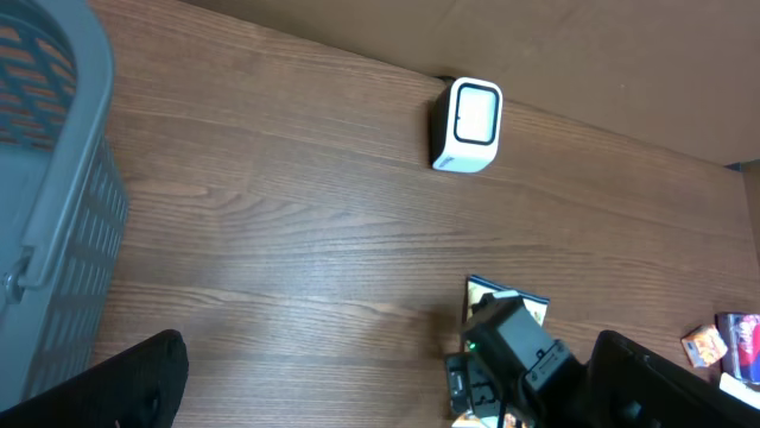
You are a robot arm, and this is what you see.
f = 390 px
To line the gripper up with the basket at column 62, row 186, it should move 16 centimeters left and 0 centimeters up.
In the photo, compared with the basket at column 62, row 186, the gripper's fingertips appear lower.
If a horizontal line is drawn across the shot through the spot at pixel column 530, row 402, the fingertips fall above it.
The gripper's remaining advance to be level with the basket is 11 centimeters.
